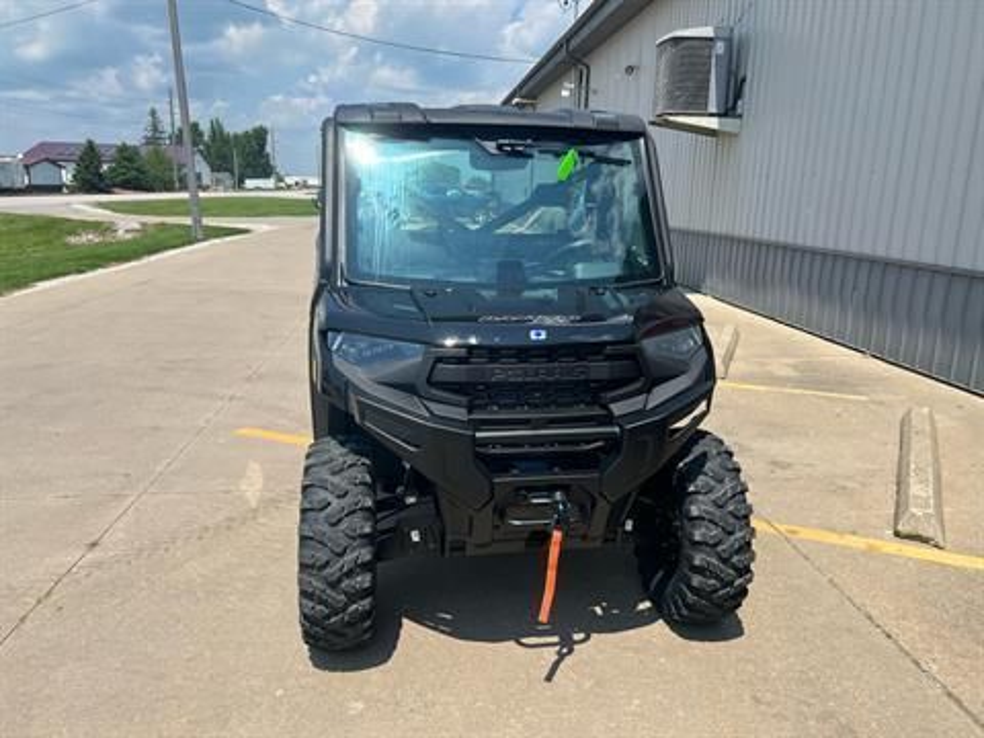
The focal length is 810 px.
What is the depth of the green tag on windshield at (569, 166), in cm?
353.5
